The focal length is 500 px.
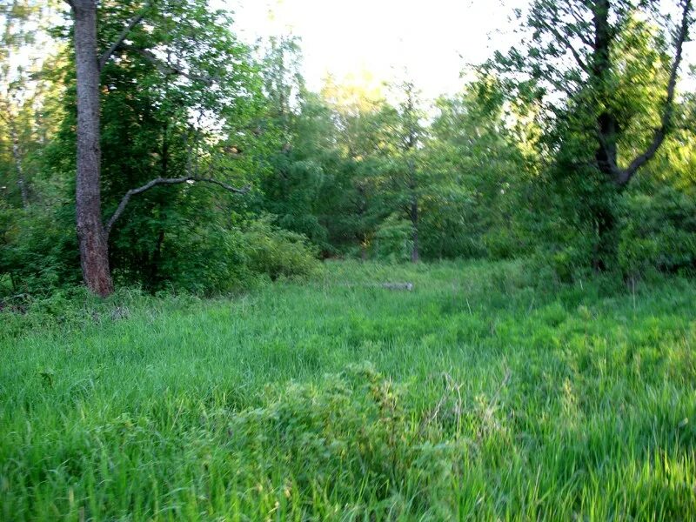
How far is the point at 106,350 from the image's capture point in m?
6.50

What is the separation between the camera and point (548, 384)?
4.80 m

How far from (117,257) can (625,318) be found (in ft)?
41.6

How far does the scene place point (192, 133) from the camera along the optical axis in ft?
44.1

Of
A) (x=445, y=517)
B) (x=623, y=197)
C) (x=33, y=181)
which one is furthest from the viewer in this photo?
(x=33, y=181)

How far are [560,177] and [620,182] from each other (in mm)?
1216

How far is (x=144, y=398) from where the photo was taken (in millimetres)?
4352

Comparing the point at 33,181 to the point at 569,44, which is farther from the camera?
the point at 33,181

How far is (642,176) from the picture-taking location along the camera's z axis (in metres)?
10.6

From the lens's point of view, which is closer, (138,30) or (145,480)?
(145,480)

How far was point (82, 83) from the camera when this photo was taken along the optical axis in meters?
11.5

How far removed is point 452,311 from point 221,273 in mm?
7683

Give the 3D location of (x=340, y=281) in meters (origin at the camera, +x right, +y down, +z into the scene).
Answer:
(-0.24, 0.68, 16.45)

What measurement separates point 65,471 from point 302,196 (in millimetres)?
26778

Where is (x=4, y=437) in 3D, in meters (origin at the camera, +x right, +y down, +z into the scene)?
(-2.28, 1.17, 3.31)

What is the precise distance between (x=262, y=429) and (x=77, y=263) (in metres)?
11.7

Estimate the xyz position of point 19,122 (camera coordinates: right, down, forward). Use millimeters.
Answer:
(-19680, -8315, 29828)

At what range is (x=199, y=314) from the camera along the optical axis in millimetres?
9438

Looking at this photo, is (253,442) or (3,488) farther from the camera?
(253,442)

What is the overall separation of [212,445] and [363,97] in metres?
35.8

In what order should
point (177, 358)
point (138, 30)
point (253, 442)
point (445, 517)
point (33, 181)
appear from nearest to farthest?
point (445, 517)
point (253, 442)
point (177, 358)
point (138, 30)
point (33, 181)

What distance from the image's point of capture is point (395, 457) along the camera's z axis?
130 inches

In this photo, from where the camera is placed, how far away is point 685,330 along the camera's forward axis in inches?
243
